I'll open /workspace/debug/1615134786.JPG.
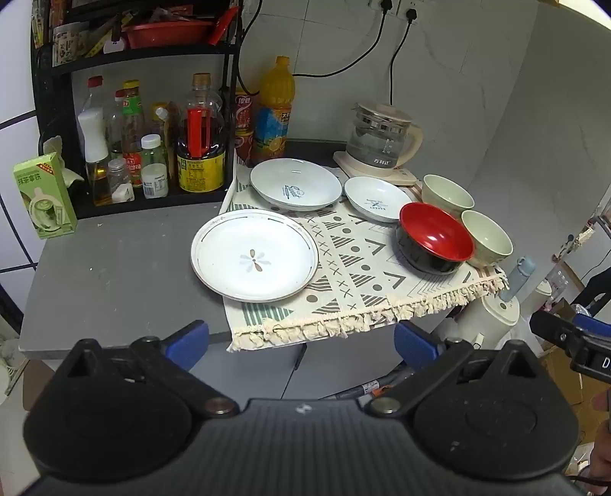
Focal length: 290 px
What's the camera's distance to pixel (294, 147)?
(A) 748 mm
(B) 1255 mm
(A) 748 mm
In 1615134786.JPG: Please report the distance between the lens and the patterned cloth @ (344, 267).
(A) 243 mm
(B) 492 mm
(B) 492 mm
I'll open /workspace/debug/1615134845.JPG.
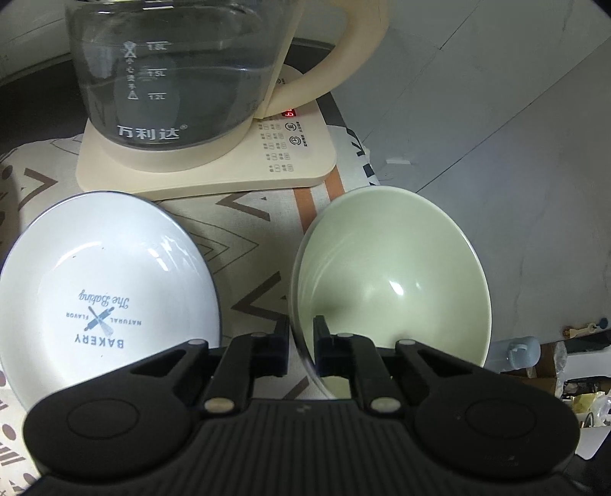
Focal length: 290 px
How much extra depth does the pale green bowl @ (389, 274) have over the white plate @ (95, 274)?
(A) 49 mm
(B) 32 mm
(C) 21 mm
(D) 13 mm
(A) 49 mm
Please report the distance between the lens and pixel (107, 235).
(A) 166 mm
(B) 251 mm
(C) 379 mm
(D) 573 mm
(A) 166 mm
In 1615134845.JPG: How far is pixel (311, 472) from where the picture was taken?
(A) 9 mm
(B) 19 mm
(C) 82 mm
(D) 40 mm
(D) 40 mm
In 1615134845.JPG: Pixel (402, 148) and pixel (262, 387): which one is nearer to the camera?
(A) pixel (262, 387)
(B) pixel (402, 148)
(A) pixel (262, 387)
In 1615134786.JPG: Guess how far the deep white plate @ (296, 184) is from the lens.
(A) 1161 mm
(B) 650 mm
(B) 650 mm
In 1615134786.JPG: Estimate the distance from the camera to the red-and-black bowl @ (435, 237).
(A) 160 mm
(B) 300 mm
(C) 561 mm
(C) 561 mm
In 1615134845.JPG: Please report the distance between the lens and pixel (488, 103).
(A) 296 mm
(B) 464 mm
(B) 464 mm
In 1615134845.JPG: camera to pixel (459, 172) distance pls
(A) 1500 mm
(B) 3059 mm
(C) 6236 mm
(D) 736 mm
(D) 736 mm
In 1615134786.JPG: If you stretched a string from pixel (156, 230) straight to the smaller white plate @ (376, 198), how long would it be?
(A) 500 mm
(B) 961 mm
(A) 500 mm
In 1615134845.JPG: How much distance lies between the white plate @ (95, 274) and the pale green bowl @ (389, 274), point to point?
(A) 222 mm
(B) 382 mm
(A) 222 mm
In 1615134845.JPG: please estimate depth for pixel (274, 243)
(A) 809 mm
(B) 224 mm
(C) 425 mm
(B) 224 mm
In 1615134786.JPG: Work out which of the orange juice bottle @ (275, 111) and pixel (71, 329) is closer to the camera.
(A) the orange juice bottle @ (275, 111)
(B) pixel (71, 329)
(B) pixel (71, 329)
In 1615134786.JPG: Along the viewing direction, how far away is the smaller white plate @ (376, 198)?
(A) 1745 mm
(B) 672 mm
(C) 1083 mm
(B) 672 mm
